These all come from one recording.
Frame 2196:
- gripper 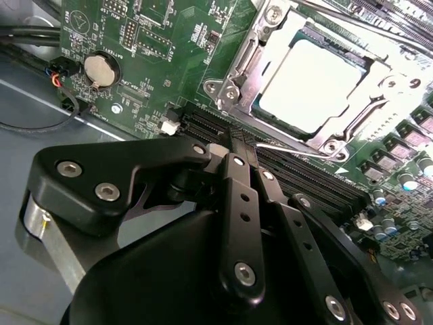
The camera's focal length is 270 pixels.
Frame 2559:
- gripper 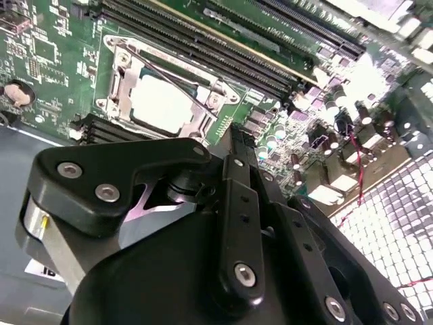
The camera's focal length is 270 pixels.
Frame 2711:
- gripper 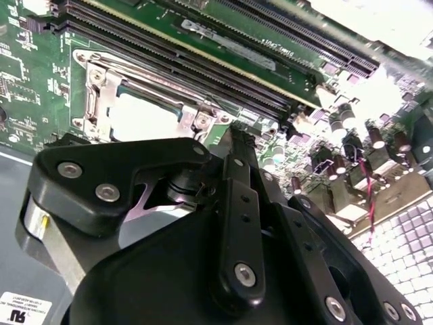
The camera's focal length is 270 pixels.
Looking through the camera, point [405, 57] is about 70 mm away.
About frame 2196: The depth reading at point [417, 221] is 193 mm.
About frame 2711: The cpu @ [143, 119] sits 176 mm from the camera.
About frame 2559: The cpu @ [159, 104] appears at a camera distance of 204 mm.
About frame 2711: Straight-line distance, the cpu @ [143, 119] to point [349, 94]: 126 mm.
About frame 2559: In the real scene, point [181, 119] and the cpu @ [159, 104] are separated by 20 mm, point to point.
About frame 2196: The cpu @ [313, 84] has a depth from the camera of 142 mm.
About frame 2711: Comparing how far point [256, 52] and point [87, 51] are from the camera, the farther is point [87, 51].
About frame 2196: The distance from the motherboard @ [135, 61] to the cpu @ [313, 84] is 104 mm.
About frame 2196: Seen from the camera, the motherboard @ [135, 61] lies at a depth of 162 mm.
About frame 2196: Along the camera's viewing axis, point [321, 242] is 104 mm out.
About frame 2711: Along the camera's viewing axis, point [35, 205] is 72 mm out.
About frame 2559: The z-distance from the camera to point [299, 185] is 257 mm.
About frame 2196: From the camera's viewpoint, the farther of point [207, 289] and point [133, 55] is point [133, 55].
